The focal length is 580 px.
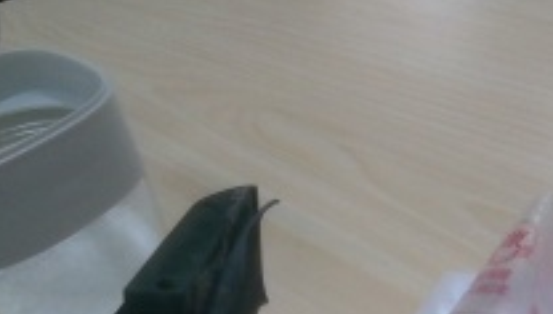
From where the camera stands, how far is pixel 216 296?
76 mm

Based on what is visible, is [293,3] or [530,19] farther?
[293,3]

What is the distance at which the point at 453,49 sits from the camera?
1.352ft

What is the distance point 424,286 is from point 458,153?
3.91 inches

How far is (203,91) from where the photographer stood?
0.41 metres

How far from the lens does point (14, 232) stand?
0.19 metres

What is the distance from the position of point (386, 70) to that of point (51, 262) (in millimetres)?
266

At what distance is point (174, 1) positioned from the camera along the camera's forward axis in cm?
55.8

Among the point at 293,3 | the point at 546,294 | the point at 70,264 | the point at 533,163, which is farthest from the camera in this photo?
the point at 293,3

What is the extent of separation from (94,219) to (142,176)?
28 mm

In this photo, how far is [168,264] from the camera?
0.246 ft

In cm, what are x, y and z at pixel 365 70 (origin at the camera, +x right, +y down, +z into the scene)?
(6.3, -6.0, 40.3)

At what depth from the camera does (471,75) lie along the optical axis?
0.38 m

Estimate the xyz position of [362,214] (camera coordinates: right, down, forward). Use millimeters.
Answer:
(44, 29, 286)

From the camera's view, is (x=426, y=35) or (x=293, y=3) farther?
(x=293, y=3)

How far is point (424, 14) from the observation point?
0.47m

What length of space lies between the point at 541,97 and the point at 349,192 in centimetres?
14.6

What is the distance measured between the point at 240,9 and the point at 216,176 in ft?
0.78

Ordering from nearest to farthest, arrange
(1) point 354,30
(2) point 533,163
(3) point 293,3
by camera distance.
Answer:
(2) point 533,163, (1) point 354,30, (3) point 293,3

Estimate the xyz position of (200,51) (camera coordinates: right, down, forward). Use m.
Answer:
(-0.056, -0.081, 0.465)

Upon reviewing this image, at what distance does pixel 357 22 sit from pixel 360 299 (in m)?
0.28

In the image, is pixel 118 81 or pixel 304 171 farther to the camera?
pixel 118 81

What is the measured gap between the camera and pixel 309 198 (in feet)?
0.99
